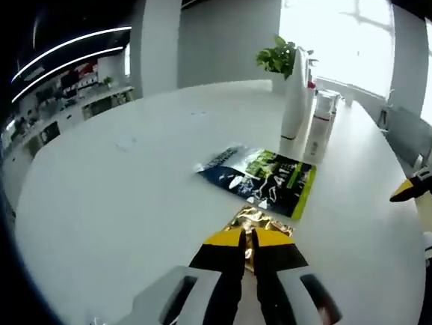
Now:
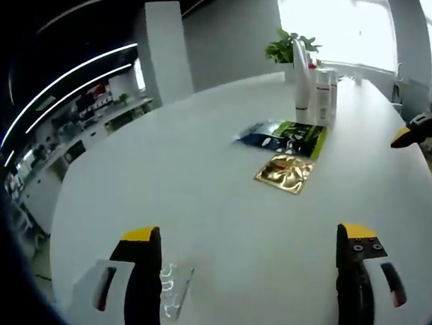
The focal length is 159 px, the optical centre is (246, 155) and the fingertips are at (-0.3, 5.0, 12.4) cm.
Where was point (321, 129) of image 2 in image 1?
[309, 171]
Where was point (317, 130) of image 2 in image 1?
[303, 172]
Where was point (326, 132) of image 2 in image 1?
[314, 176]
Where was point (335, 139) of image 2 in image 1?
[323, 187]
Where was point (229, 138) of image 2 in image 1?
[190, 168]
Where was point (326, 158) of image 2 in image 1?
[310, 218]
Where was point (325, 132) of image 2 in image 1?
[313, 175]
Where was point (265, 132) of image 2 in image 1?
[237, 166]
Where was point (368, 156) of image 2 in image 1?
[361, 216]
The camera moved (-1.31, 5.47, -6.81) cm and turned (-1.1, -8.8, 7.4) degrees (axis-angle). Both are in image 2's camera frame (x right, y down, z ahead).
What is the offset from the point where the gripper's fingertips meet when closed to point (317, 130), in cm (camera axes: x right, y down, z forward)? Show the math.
Match in image 1: (303, 172)
Lens distortion: too large to triangulate
Depth ≈ 28.1 cm
Right of the camera ≈ 13.6 cm
Down from the camera ≈ -4.9 cm
From the fingertips = (right, down, depth) − fingertips = (13.6, -4.9, 28.1) − (-0.3, 5.0, 12.4) = (13.9, -9.9, 15.7) cm
Between the fingers? no
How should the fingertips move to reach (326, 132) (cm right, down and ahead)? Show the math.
Match in image 1: (314, 176)
Lens distortion: too large to triangulate
Depth ≈ 28.1 cm
Right of the camera ≈ 15.8 cm
Down from the camera ≈ -4.5 cm
From the fingertips = (right, down, depth) − fingertips = (15.8, -4.5, 28.1) − (-0.3, 5.0, 12.4) = (16.1, -9.5, 15.7) cm
Between the fingers? no
